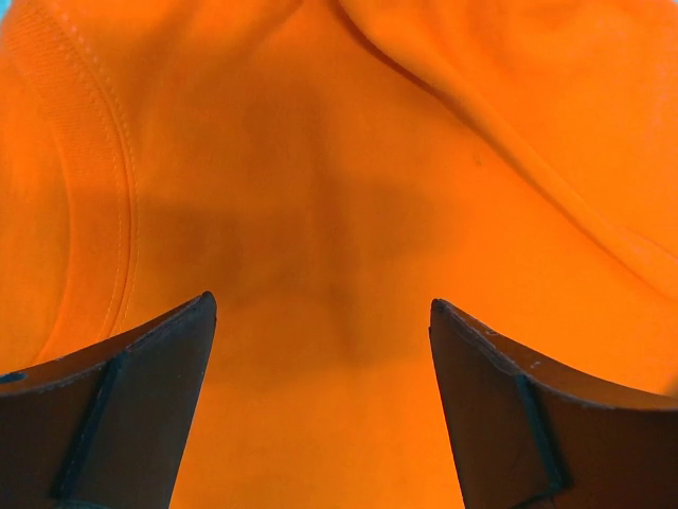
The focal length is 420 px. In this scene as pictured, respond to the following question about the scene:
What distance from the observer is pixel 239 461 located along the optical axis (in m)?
0.214

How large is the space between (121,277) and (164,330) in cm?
7.3

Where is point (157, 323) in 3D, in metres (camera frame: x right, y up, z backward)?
(-0.049, -0.018, -0.113)

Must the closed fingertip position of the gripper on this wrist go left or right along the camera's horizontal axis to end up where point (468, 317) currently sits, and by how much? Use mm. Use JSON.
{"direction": "right", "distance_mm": 45}

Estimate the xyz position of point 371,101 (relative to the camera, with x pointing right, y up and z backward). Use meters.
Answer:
(0.014, 0.065, -0.173)

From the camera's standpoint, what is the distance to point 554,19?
188 millimetres

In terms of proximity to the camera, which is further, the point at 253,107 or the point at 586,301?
the point at 586,301

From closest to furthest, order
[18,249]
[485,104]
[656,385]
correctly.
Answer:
[18,249] < [485,104] < [656,385]

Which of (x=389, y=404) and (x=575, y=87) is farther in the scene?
(x=389, y=404)

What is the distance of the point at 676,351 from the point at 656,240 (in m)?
0.102

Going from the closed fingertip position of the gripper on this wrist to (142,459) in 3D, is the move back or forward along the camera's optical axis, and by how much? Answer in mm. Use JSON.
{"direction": "back", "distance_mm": 53}

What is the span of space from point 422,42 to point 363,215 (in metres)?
0.076

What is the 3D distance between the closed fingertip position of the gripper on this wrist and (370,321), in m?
0.069

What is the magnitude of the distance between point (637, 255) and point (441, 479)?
19.0cm

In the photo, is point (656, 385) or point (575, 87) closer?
point (575, 87)

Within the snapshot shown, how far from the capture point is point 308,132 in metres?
0.170

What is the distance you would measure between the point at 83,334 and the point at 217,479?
10.5 cm

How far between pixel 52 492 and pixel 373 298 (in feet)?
0.508

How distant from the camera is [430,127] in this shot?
186 mm

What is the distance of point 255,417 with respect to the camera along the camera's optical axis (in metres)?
0.209

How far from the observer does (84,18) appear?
13.4cm

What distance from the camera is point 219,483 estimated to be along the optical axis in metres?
0.214

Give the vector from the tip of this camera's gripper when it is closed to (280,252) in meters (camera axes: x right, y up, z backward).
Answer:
(-0.020, 0.020, -0.036)

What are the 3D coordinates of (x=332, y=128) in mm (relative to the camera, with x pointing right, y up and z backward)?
(-2, 53, -172)

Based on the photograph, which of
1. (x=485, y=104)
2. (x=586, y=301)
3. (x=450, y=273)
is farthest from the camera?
(x=586, y=301)

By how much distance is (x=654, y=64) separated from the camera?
21.3 centimetres

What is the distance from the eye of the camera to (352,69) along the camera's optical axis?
166 millimetres
